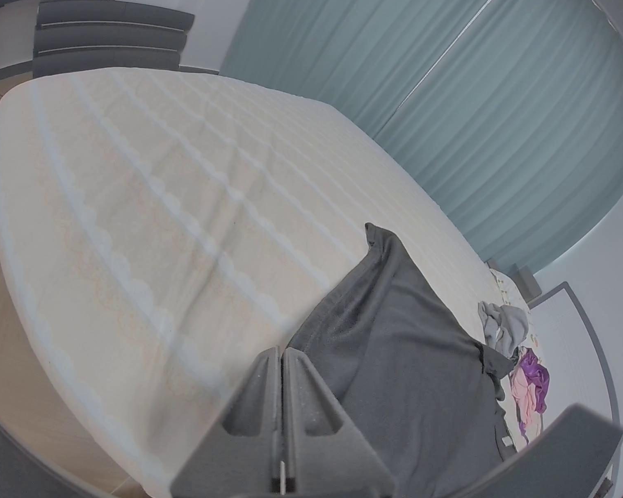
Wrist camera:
How far is the surface at (358, 119) from me, looking through this camera?
1) 442 mm
2) 1422 mm
3) 964 mm
4) 653 mm

2

How far is the surface at (436, 155) from me, looking through this camera?
1) 642 mm
2) 1323 mm

2

How far is the surface at (142, 151) from me, looking through this camera?
1) 670 mm
2) 185 mm
3) 1275 mm
4) 352 mm

2

How far is the surface at (452, 199) from me, looking through this camera?
1) 4599 mm
2) 1410 mm
3) 2546 mm

2

How far is the surface at (101, 185) from me, looking through this camera?
1) 257 mm
2) 137 mm

2

